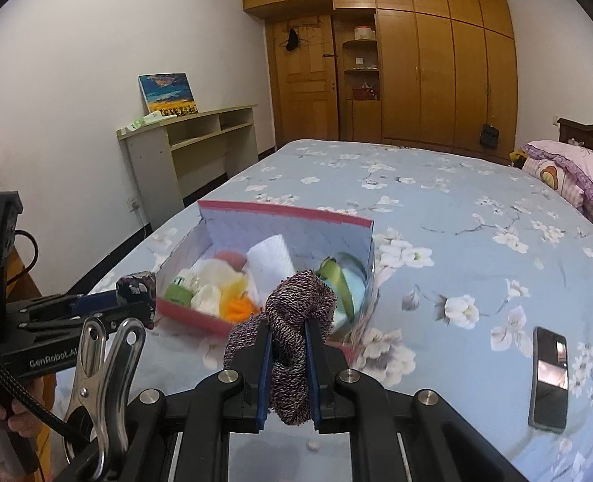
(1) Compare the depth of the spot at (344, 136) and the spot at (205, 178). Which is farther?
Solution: spot at (344, 136)
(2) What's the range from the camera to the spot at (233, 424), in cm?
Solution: 5.8
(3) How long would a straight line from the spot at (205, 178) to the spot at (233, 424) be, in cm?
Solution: 227.0
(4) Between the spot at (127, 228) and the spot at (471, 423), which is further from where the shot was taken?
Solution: spot at (127, 228)
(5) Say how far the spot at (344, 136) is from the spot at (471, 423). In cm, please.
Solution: 333.8
